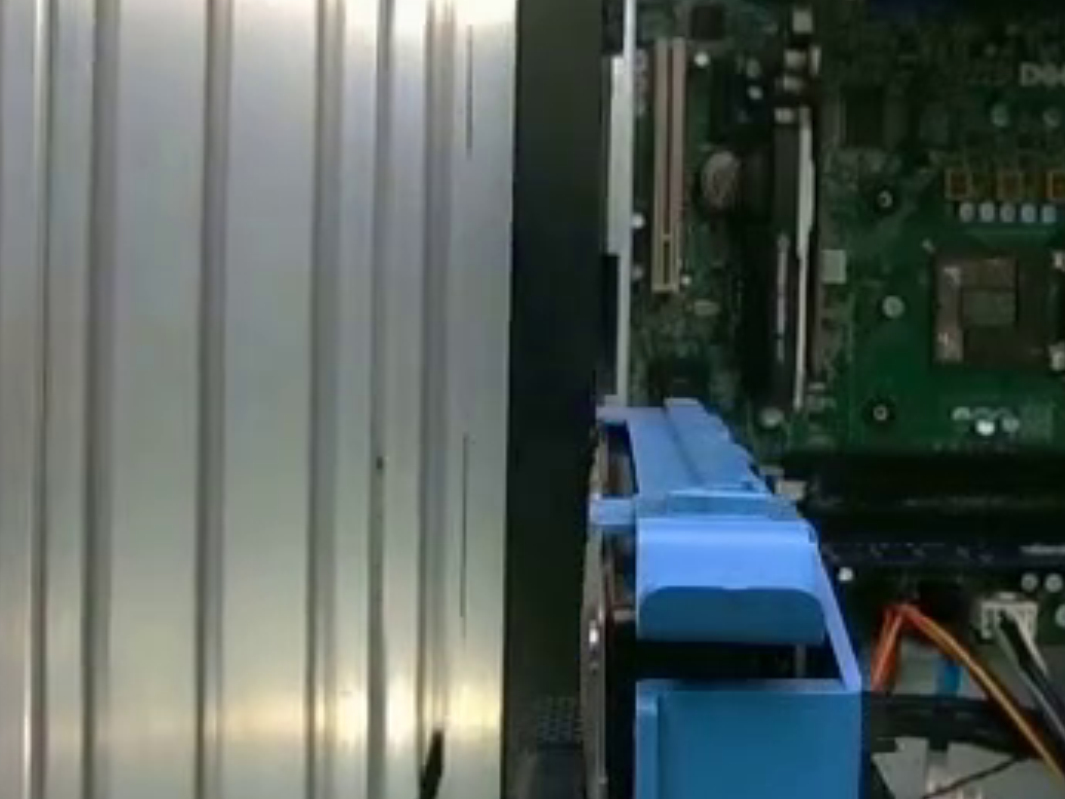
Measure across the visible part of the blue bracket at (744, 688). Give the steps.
Physical span ≈ 2.1 cm
Endpoints: (636, 699), (860, 677)
Apparent span = √((860 - 636)² + (699 - 677)²) = 225 px
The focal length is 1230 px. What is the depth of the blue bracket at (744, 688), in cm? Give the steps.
Depth = focal length × physical span / apparent span = 1230 × 2.1 / 225 = 11.5 cm
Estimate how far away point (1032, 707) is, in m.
0.388
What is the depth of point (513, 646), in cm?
26.6
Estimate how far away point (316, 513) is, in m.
0.441
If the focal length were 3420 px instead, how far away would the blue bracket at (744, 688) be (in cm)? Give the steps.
Depth = focal length × physical span / apparent span = 3420 × 2.1 / 225 = 31.9 cm
